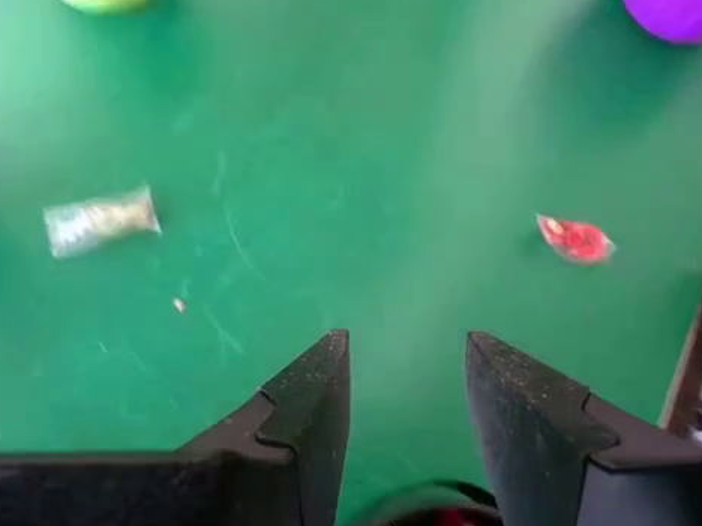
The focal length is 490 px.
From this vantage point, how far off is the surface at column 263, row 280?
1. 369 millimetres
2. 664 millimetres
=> 1. 369 millimetres
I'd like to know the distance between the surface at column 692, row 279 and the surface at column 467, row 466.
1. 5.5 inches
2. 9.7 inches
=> 2. 9.7 inches
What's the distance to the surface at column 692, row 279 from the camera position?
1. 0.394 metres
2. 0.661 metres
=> 1. 0.394 metres
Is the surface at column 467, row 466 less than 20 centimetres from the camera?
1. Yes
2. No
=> 2. No
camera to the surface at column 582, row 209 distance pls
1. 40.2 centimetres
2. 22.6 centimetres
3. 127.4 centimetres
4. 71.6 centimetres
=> 1. 40.2 centimetres
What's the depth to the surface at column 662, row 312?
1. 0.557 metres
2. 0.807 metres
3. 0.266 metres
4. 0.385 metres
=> 4. 0.385 metres
